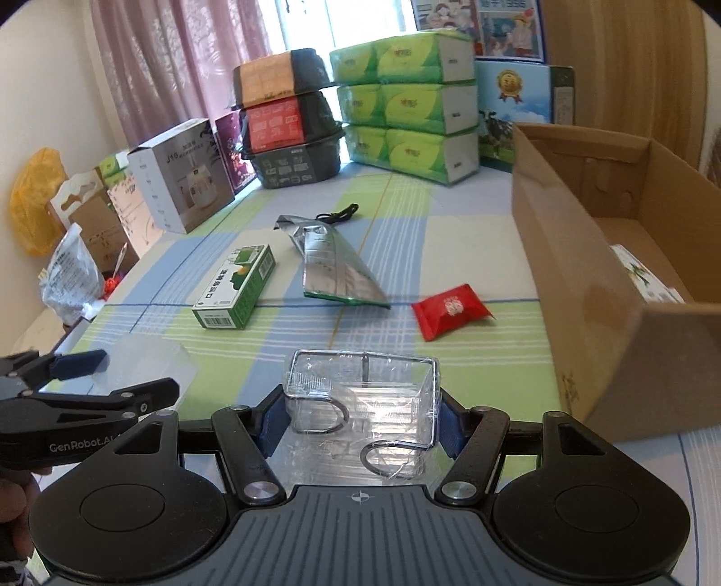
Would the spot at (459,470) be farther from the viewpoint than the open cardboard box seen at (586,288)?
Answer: No
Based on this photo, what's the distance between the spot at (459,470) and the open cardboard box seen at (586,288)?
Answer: About 16.2cm
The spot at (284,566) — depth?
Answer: About 3.9cm
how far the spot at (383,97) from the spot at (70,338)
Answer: About 101.4cm
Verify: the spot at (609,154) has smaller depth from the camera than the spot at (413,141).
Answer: Yes
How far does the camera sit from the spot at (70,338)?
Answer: About 71.4cm
